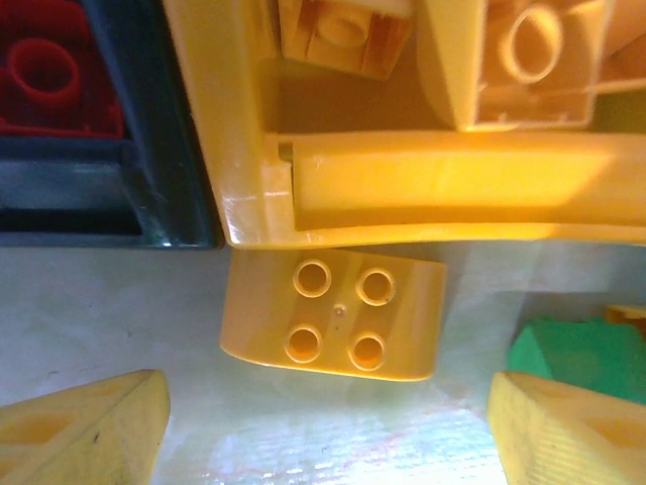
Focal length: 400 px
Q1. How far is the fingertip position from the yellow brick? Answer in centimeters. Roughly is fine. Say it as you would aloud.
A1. one centimetre

